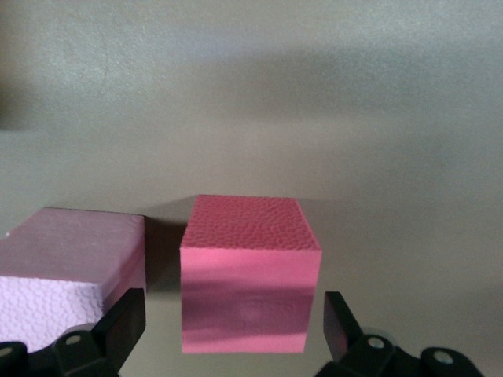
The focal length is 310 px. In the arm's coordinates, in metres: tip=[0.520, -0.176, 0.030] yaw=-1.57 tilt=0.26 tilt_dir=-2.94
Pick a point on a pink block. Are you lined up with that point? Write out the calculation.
Pink block: at (71, 266)
Going straight down, the gripper lands at: (234, 306)
Error right in the image ≈ -0.071 m
Error up in the image ≈ 0.039 m
Image right, in the arm's axes = (cos(yaw), sin(yaw)) = (cos(-1.57), sin(-1.57)) = (0.001, -1.000)
Image up, in the arm's axes = (-sin(yaw), cos(yaw)) = (1.000, 0.001)
Move = error right × image right + error up × image up = -0.071 × (0.001, -1.000) + 0.039 × (1.000, 0.001) = (0.039, 0.071) m
Goal = tip + move = (0.520, -0.176) + (0.039, 0.071) = (0.559, -0.105) m
Length of the move = √(0.039² + 0.071²) = 0.081 m
Lined up (within 0.02 m)? 0.081 ≥ 0.02, so no
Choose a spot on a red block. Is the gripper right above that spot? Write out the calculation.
Red block: at (251, 290)
Going straight down, the gripper lands at: (234, 306)
Error right in the image ≈ 0.008 m
Error up in the image ≈ 0.027 m
Image right, in the arm's axes = (cos(yaw), sin(yaw)) = (cos(-1.57), sin(-1.57)) = (0.001, -1.000)
Image up, in the arm's axes = (-sin(yaw), cos(yaw)) = (1.000, 0.001)
Move = error right × image right + error up × image up = 0.008 × (0.001, -1.000) + 0.027 × (1.000, 0.001) = (0.027, -0.008) m
Goal = tip + move = (0.520, -0.176) + (0.027, -0.008) = (0.547, -0.184) m
Length of the move = √(0.027² + (-0.008)²) = 0.028 m
Lined up (within 0.02 m)? 0.028 ≥ 0.02, so no
